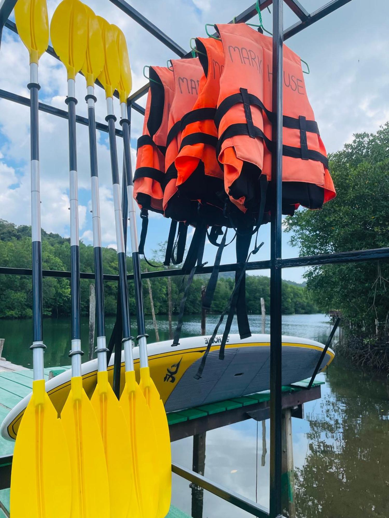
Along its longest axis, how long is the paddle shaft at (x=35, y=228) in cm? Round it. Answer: 115
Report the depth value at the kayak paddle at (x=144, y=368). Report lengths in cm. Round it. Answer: 173
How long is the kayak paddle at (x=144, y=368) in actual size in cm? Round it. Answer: 194
